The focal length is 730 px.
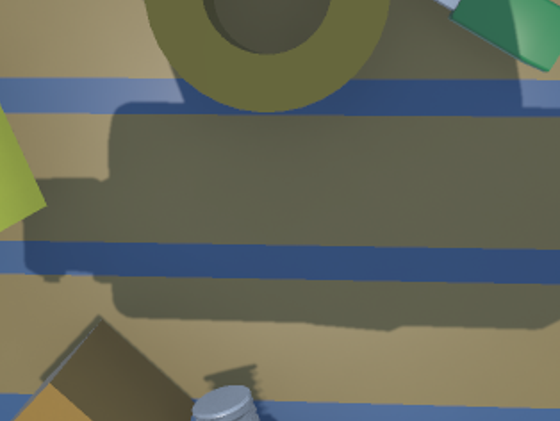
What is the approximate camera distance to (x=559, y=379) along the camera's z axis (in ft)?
0.696

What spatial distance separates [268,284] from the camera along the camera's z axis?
0.211 m

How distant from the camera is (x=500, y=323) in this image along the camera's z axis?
0.210 metres

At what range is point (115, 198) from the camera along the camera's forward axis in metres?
0.209

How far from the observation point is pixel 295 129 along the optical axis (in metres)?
0.201

